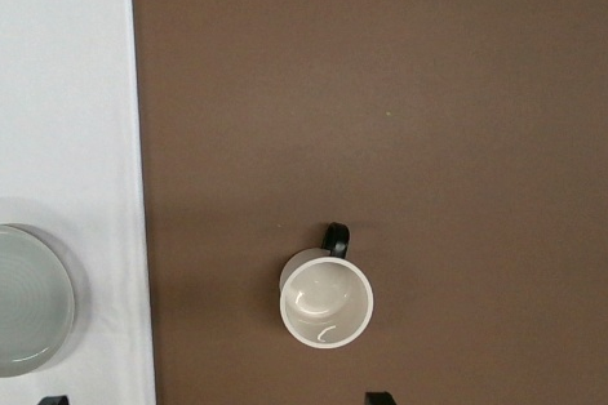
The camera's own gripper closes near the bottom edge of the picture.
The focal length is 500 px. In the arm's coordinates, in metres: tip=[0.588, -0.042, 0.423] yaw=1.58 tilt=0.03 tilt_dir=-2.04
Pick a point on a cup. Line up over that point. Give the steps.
Cup: at (327, 297)
Where the gripper would land: (247, 235)
Offset right in the picture ~ 0.093 m
Offset up in the picture ~ -0.074 m
Picture right, in the arm's axes = (cos(yaw), sin(yaw)) = (cos(1.58), sin(1.58)) = (-0.009, 1.000)
Picture up, in the arm's axes = (-sin(yaw), cos(yaw)) = (-1.000, -0.009)
Move = offset right * picture right + offset up * picture up = 0.093 * (-0.009, 1.000) + (-0.074) * (-1.000, -0.009) = (0.073, 0.094) m
Goal = tip + move = (0.588, -0.042) + (0.073, 0.094) = (0.661, 0.052) m
Distance to move = sqrt(0.073**2 + 0.094**2) = 0.119 m
Lined up to begin with (within 0.02 m)? 0.119 >= 0.02, so no
